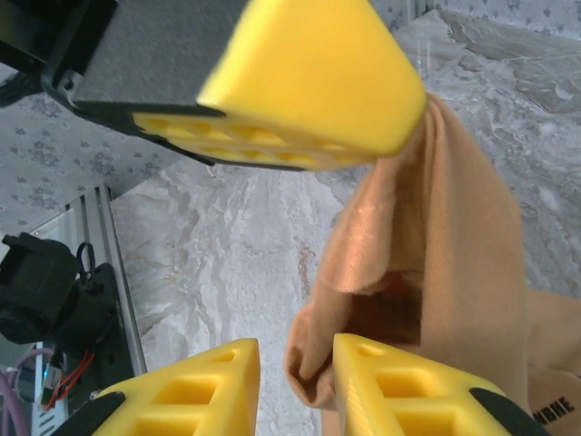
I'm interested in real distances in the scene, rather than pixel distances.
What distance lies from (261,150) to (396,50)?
34mm

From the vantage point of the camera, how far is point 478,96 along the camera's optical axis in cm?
48.8

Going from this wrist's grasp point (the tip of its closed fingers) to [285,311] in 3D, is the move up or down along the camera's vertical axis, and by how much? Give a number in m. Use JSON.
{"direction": "down", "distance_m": 0.062}

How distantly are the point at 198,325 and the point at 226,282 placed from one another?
0.057 m

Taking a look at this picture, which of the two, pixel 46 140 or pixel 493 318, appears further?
pixel 46 140

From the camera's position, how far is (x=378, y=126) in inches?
2.62

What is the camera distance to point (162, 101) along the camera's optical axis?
0.208 ft

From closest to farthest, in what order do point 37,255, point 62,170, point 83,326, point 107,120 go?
1. point 107,120
2. point 37,255
3. point 83,326
4. point 62,170

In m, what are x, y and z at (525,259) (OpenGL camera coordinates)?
(0.219, -0.038, -0.330)

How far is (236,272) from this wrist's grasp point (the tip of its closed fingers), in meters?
0.338

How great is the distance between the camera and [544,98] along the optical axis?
1.475 feet

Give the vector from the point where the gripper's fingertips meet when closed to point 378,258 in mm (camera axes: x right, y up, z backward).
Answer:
(18, 27, 16)

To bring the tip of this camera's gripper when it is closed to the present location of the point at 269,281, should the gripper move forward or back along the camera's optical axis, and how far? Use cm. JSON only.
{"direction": "forward", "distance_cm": 30.9}

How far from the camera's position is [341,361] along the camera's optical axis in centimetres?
8.1

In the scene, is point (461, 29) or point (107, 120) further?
point (461, 29)

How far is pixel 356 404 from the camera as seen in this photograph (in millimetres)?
66

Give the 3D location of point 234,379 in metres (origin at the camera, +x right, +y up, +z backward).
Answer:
(-0.011, -0.031, -0.069)

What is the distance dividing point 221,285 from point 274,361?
0.118 metres

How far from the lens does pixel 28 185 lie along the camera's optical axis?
0.590 m

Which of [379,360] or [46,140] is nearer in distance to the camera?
[379,360]

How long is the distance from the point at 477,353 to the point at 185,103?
8.7cm

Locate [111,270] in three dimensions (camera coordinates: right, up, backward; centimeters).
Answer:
(-24.9, -7.1, -48.6)

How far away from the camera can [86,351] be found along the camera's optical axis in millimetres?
397

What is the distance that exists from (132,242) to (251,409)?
0.489m

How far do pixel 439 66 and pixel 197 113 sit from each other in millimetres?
600

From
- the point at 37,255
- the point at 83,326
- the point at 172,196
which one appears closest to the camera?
the point at 37,255

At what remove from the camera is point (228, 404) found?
0.200ft
